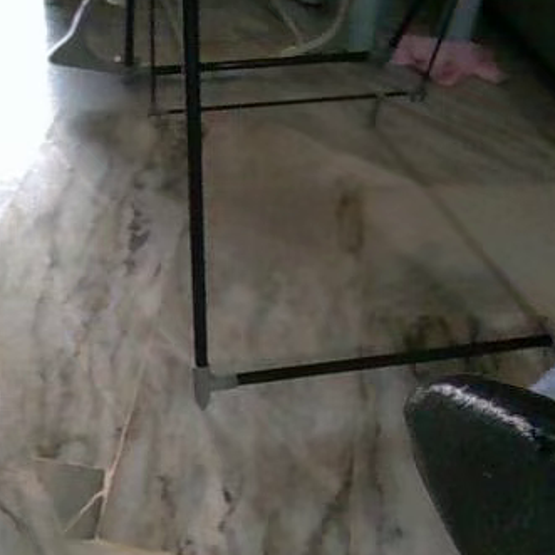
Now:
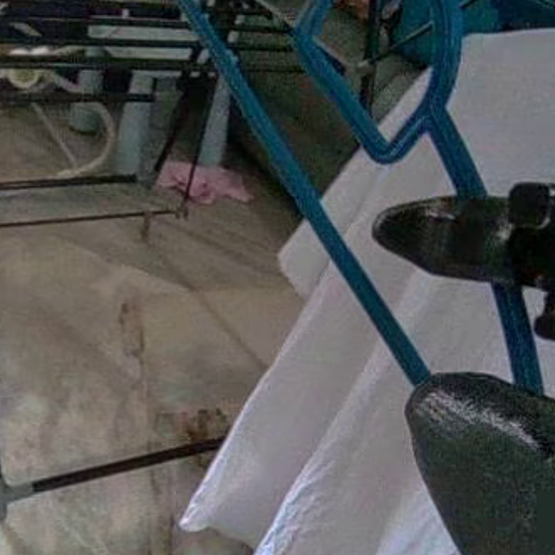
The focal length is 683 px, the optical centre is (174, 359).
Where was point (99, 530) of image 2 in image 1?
[301, 430]
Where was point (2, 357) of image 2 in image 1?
[213, 245]
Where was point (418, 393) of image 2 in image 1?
on the gripper
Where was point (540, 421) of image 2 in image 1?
on the gripper
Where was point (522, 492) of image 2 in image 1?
on the gripper
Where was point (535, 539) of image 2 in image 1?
on the gripper
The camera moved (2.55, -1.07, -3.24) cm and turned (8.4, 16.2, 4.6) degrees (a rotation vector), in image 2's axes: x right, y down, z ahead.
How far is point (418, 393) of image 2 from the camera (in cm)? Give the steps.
Same point in image 1: it moves with the camera, so can't triangulate
Depth ≈ 9.9 cm
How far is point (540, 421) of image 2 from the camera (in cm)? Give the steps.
Same point in image 1: it moves with the camera, so can't triangulate
Depth ≈ 7.7 cm
